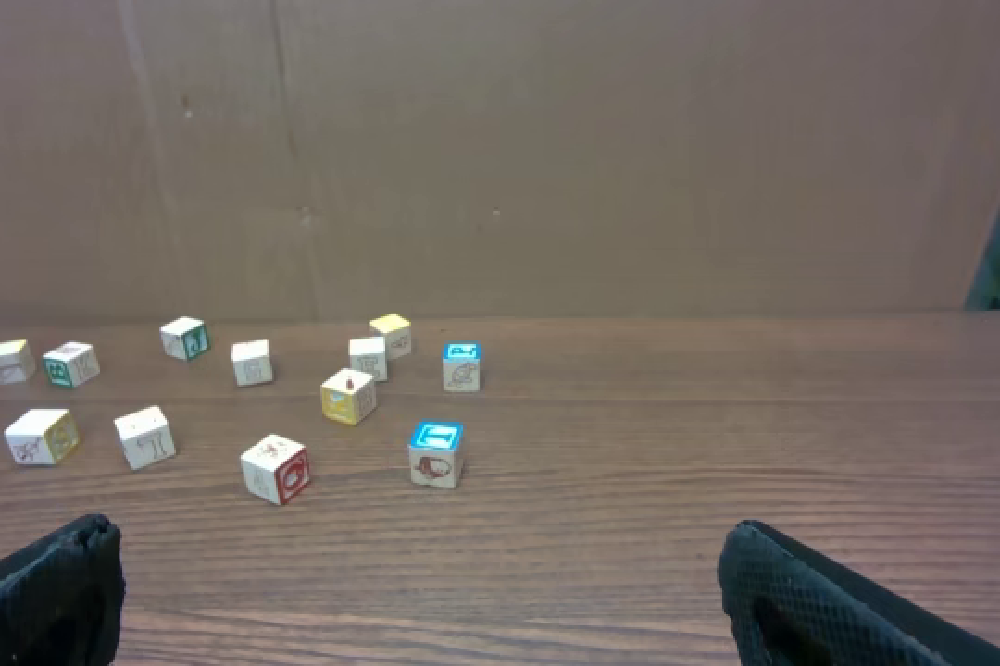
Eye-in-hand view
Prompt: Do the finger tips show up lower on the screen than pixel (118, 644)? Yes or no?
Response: No

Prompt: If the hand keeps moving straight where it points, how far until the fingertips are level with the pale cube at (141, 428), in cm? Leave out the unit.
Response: 28.3

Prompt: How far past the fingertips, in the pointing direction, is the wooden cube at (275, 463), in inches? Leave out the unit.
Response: 9.3

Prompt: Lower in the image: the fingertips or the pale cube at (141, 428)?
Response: The fingertips

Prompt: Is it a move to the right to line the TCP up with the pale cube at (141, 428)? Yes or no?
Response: No

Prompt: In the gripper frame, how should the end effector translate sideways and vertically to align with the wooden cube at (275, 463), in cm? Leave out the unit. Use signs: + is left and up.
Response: (+10.2, -16.1)

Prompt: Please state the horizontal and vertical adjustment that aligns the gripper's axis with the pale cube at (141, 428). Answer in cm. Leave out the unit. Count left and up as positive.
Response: (+21.0, -16.8)

